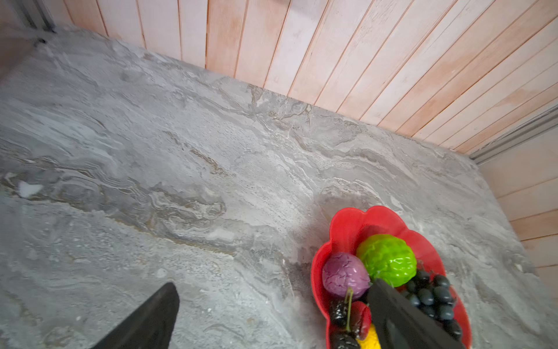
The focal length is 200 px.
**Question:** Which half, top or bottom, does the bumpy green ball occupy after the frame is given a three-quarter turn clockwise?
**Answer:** top

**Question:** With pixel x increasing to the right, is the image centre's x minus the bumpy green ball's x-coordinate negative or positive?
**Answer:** negative

